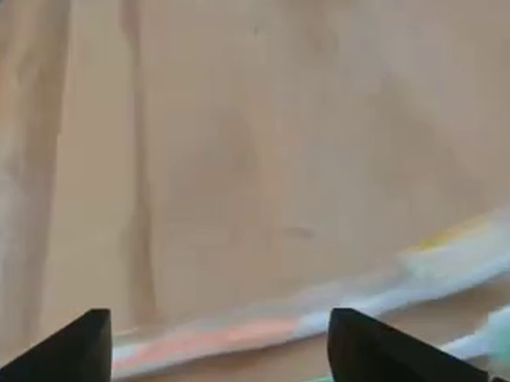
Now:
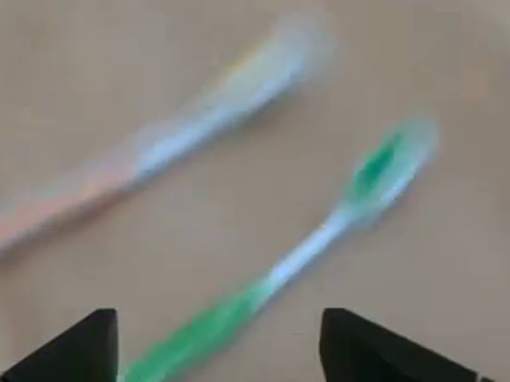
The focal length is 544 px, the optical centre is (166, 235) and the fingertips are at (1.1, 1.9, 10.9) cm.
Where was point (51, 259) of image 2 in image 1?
out of view
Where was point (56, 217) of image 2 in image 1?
[203, 354]
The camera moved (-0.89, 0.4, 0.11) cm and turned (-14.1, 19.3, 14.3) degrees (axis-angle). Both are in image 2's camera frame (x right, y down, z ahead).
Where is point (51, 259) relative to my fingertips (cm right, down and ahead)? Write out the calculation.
Same point in image 1: out of view, so can't triangulate
Depth ≈ 17.6 cm
Right of the camera = (x - centre x) × depth / focal length = (51 - 166) × 17.6 / 544 = -3.7 cm
Down from the camera = (y - centre y) × depth / focal length = (259 - 235) × 17.6 / 544 = 0.8 cm
Offset = (right, down, depth) - fingertips = (-3.7, 0.8, 17.6) - (1.1, 1.9, 10.9) = (-4.8, -1.1, 6.7) cm
Would closing now pinch that exact spot? no
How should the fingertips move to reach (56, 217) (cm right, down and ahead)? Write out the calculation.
Same point in image 1: (203, 354)
Lens distortion: small
Corrected for the turn = (203, 354) rotated by (14.1, -19.3, -14.3) degrees = (30, 230)
Shift in x = 30 - 56 = -26 px
Pixels from centre = 30 - 166 = -136 px
Depth = (focal length × move right - pixels from centre × move ahead) / shift = (544 × (-0.89) - (-136) × 0.11) / (-26) = (-484.16 - (-14.96)) / (-26) = -469.2 / (-26) = 18.0 cm
Right of the camera = (x - centre x) × depth / focal length = (56 - 166) × 18.0 / 544 = -3.6 cm
Down from the camera = (y - centre y) × depth / focal length = (217 - 235) × 18.0 / 544 = -0.6 cm
Offset = (right, down, depth) - fingertips = (-3.6, -0.6, 18.0) - (1.1, 1.9, 10.9) = (-4.7, -2.5, 7.1) cm
Would closing now pinch that exact spot? no
